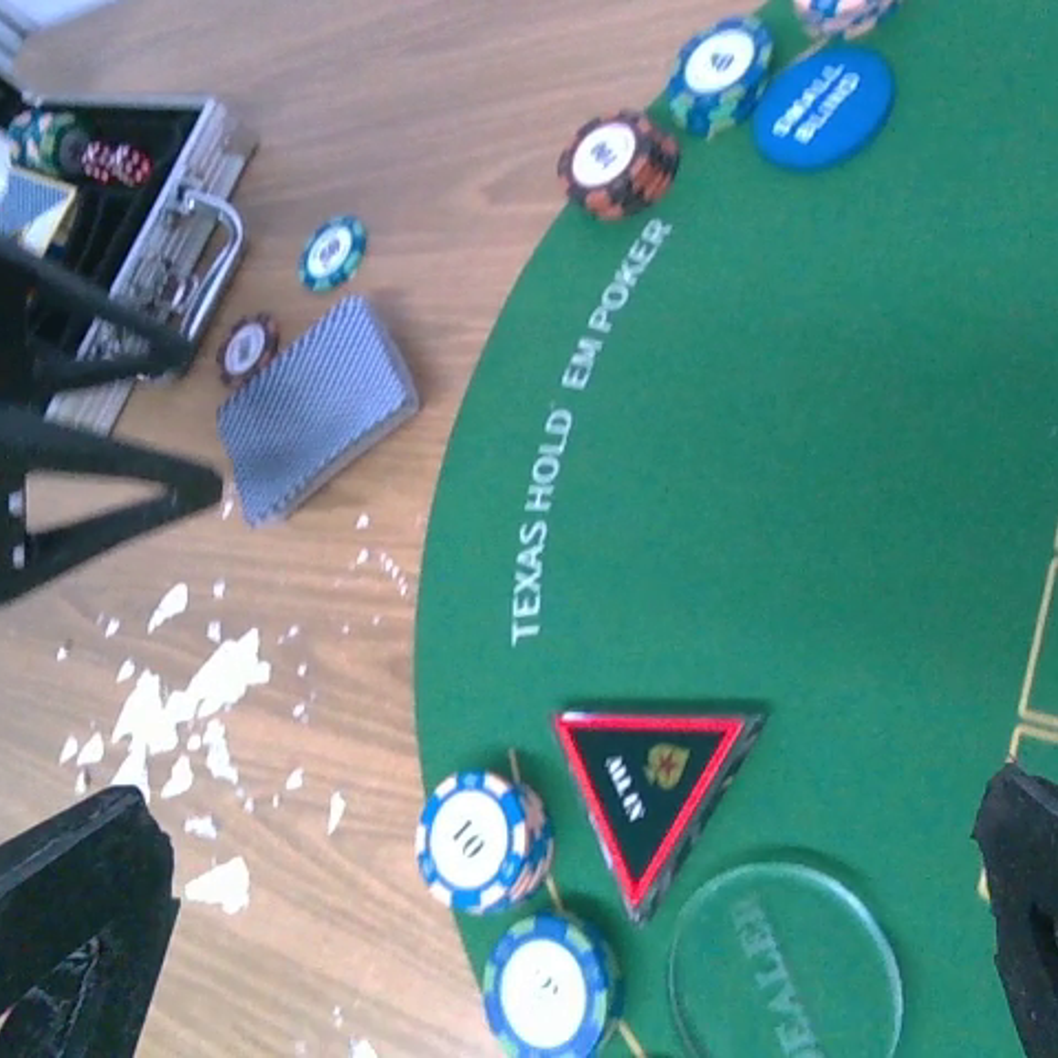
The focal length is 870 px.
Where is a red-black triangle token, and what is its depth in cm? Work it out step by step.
Pixel: (653, 772)
Edges: (659, 715), (659, 902)
Size in the image = 902 - 715 = 187 px
Actual size ≈ 5.2 cm
Distance = focal length · actual size / size in the image = 870 · 5.2 / 187 = 24.2 cm
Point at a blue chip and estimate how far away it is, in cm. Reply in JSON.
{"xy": [825, 109], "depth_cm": 30.0}
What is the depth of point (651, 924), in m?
0.245
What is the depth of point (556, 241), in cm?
34.7
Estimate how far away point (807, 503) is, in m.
0.263
